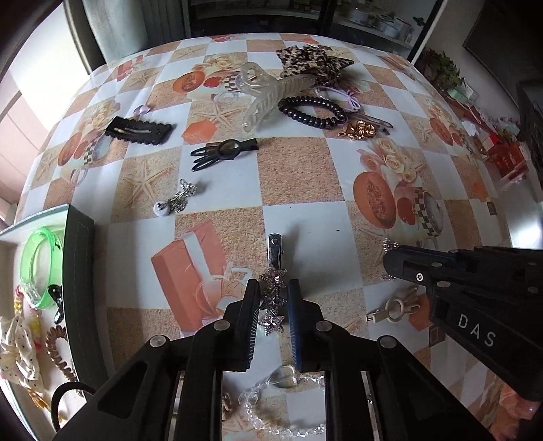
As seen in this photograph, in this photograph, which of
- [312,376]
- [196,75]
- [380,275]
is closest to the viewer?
[312,376]

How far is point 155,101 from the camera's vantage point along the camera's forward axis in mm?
177

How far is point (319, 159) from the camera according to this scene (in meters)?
0.164

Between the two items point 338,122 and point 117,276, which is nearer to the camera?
point 117,276

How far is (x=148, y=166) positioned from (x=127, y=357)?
154 mm

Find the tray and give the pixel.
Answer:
(80,271)

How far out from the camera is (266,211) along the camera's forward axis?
14.6 centimetres

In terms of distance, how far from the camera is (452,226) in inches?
6.28

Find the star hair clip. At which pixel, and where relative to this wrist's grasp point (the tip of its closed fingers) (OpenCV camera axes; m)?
(273, 288), offset (0.000, 0.001, -0.003)

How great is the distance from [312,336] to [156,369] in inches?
2.38

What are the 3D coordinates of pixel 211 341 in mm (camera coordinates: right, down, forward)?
(-23, 41, 68)

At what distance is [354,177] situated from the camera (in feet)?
0.532

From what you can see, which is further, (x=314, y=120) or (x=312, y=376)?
(x=314, y=120)

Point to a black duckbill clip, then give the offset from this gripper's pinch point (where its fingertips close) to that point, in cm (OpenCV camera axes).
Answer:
(224, 151), offset (-3.9, -9.8, 2.4)

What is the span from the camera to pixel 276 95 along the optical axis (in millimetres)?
168

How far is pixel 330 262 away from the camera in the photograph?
138 millimetres

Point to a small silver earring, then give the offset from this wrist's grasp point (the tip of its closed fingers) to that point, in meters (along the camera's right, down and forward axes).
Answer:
(175, 202), offset (-0.072, -0.056, 0.010)

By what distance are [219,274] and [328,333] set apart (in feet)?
0.263

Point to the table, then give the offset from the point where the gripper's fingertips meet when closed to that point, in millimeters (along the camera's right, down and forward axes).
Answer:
(299, 176), offset (20, -77, 26)

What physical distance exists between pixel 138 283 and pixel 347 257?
149mm

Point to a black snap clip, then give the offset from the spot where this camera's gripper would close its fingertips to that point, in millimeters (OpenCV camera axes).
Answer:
[139, 131], offset (-131, -133, 26)

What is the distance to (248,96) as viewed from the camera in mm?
185

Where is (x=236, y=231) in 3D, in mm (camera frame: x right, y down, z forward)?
(-25, 0, 139)
